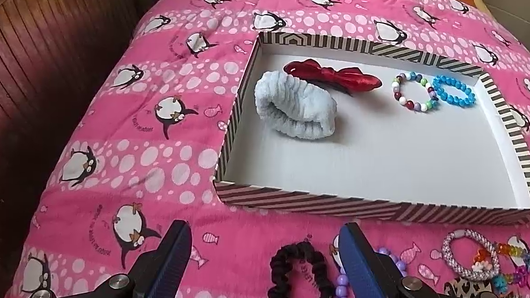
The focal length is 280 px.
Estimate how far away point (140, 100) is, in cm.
31.5
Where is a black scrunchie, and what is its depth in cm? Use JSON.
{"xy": [279, 294], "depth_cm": 18.8}
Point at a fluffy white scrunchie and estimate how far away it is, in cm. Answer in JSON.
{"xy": [294, 107], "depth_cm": 26.0}
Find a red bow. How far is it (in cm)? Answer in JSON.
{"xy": [350, 79], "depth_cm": 27.7}
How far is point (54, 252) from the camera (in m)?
0.21
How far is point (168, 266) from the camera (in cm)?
8.6
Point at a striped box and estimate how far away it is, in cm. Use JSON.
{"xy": [253, 196], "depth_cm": 21.9}
